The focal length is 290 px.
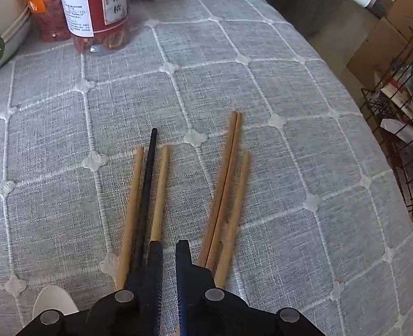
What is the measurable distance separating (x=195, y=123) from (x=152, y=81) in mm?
52

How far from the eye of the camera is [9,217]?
12.3 cm

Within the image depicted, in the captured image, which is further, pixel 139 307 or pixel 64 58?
pixel 64 58

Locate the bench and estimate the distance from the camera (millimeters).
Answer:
(59,157), 148 millimeters

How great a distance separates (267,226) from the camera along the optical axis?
0.514 feet

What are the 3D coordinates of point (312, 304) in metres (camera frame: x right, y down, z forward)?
(0.079, 0.093, 0.139)

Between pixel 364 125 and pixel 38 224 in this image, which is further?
pixel 364 125

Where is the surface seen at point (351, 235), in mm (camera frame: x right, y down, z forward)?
(120, 51, 166)

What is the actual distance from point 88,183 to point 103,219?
0.088 ft

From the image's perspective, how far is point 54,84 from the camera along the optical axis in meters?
0.170

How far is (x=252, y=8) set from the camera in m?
0.263

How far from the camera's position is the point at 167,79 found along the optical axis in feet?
0.621

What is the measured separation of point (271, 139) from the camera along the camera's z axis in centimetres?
18.5

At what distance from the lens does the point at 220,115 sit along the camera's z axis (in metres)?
0.186

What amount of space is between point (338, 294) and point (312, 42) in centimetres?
95.4

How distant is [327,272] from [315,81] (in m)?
0.182

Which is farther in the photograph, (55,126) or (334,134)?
(334,134)

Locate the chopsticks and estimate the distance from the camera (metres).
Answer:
(228, 188), 0.159 metres

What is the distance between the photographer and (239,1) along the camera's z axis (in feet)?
0.872
